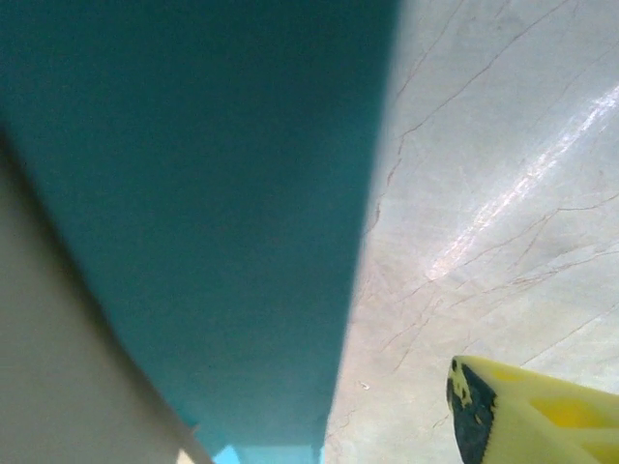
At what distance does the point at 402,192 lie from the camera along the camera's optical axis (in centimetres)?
20.1

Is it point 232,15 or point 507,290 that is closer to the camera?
point 232,15

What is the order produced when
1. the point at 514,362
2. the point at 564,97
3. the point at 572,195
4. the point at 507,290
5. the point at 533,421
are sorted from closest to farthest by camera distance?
the point at 533,421
the point at 564,97
the point at 572,195
the point at 507,290
the point at 514,362

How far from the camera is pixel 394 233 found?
0.216 meters

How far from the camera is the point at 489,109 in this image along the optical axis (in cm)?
16.9

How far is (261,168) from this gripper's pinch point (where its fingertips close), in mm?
105

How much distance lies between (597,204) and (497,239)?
47 mm

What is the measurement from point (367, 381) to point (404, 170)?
18.0cm

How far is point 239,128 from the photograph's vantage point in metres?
0.163

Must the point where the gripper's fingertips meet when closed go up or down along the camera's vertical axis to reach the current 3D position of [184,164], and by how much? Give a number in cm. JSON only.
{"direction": "up", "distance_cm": 6.6}

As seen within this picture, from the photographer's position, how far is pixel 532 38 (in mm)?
151

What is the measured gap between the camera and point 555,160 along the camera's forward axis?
0.577 ft

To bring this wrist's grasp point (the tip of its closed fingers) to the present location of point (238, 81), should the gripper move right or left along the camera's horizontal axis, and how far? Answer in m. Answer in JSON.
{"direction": "left", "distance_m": 0.028}

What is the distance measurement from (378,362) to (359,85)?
0.658 ft

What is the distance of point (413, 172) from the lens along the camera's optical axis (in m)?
0.194

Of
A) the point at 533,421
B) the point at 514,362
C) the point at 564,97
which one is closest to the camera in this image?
the point at 533,421

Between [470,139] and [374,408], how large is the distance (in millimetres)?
235

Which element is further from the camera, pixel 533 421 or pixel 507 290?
pixel 507 290

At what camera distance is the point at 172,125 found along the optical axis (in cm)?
16.1

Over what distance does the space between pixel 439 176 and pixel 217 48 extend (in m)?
0.120

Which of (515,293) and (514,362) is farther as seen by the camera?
(514,362)

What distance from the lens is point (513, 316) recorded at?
0.232 m

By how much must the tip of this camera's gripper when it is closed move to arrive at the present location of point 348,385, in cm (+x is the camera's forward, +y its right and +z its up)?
(21.1, 3.3, -8.7)

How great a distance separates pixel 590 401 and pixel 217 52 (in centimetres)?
15.3

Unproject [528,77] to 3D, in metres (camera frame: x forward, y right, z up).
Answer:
(0.159, 0.095, 0.066)

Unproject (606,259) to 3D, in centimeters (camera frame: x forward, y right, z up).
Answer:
(19.8, 15.9, -1.4)

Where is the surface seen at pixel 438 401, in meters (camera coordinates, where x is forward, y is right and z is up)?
(0.293, 0.104, -0.131)
